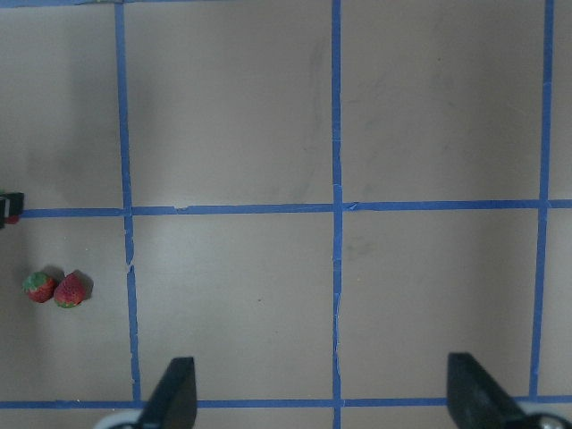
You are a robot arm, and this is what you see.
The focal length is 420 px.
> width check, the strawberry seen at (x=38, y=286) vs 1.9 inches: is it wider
no
